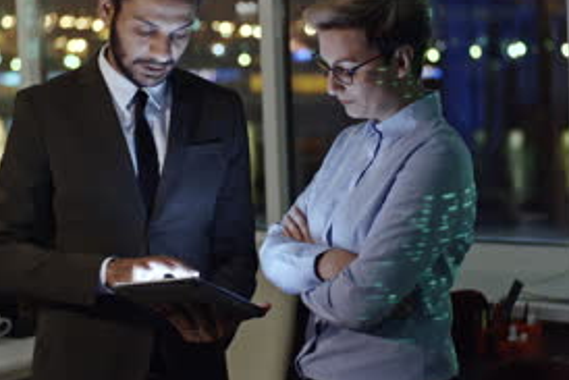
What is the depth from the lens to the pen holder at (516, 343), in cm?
309.0
